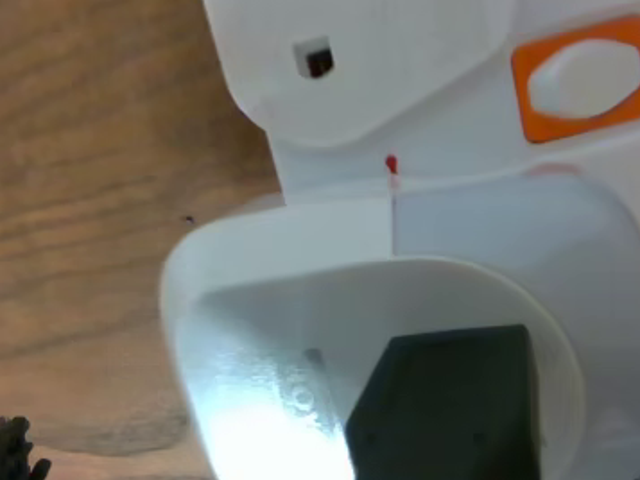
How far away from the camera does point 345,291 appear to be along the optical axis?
72 millimetres

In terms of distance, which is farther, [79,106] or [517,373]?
[79,106]

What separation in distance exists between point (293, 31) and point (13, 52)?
0.09 m

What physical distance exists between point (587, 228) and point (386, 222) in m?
0.02

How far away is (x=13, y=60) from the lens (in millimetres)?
142

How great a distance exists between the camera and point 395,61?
9.2 centimetres

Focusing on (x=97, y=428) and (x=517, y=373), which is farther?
(x=97, y=428)

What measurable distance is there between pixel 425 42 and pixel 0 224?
0.13 m

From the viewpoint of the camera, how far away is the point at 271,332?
0.08m

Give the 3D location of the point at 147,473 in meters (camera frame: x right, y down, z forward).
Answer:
(-0.051, 0.069, 0.170)

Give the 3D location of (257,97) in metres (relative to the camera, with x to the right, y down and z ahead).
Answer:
(-0.011, -0.024, 0.098)

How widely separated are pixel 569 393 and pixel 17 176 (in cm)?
14.3

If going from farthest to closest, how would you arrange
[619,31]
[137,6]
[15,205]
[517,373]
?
1. [15,205]
2. [137,6]
3. [619,31]
4. [517,373]

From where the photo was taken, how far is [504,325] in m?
0.07

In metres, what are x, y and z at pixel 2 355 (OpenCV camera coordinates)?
(-0.096, 0.035, 0.172)

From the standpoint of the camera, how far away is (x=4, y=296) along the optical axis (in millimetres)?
165

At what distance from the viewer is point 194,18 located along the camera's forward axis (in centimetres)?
12.7

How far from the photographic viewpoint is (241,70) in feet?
0.32

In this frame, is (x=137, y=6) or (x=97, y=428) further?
(x=97, y=428)

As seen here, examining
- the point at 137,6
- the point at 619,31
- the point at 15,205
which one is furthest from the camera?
the point at 15,205

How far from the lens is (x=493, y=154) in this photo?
95 mm

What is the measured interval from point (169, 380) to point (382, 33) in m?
0.11
